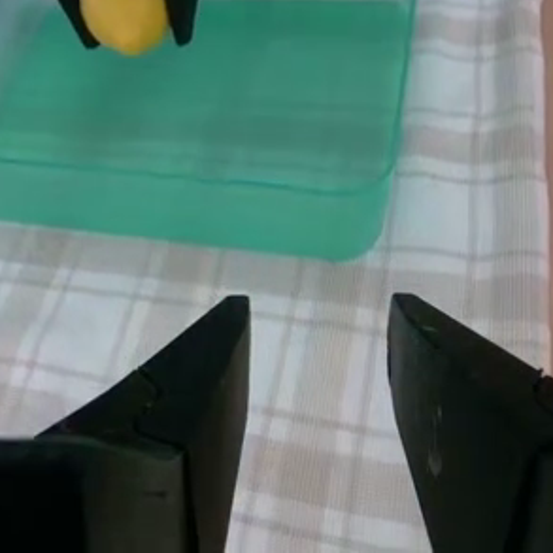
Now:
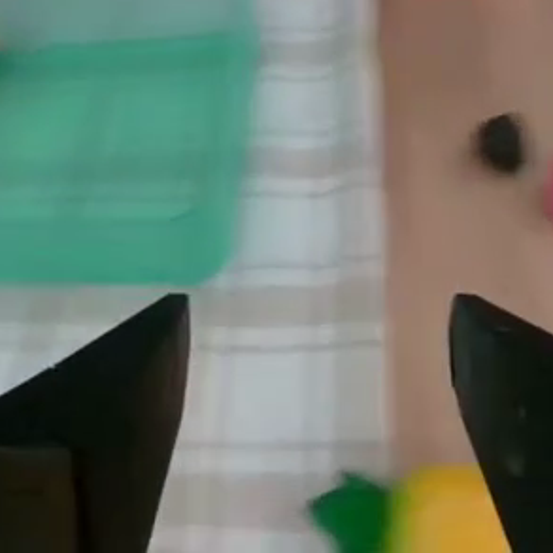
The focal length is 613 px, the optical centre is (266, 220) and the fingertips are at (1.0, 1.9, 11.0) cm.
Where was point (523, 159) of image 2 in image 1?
out of view
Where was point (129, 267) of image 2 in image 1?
[272, 235]
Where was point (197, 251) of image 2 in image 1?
[344, 227]
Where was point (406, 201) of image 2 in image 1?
out of view
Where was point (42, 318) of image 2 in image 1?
[179, 275]
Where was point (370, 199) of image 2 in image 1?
[536, 192]
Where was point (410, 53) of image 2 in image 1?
out of view
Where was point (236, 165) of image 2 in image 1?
[391, 143]
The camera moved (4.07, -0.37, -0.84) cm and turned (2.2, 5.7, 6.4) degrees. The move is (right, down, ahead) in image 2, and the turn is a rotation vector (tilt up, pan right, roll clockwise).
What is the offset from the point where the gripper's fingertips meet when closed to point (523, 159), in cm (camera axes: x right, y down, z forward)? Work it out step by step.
Match in image 1: out of view, so can't triangulate
Depth by eye ≈ 28.2 cm
Right of the camera = (x - centre x) · depth / focal length = (523 - 266) · 28.2 / 613 = 11.8 cm
Down from the camera = (y - centre y) · depth / focal length = (159 - 220) · 28.2 / 613 = -2.8 cm
From the fingertips = (right, down, depth) - fingertips = (11.8, -2.8, 28.2) - (1.0, 1.9, 11.0) = (10.8, -4.7, 17.2) cm
Would the fingertips close on that exact spot? no
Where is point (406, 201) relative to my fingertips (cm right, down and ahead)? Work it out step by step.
Match in image 1: out of view, so can't triangulate
Depth by eye ≈ 29.1 cm
Right of the camera = (x - centre x) · depth / focal length = (406 - 266) · 29.1 / 613 = 6.6 cm
Down from the camera = (y - centre y) · depth / focal length = (201 - 220) · 29.1 / 613 = -0.9 cm
From the fingertips = (right, down, depth) - fingertips = (6.6, -0.9, 29.1) - (1.0, 1.9, 11.0) = (5.6, -2.8, 18.1) cm
Would the fingertips close on that exact spot? no
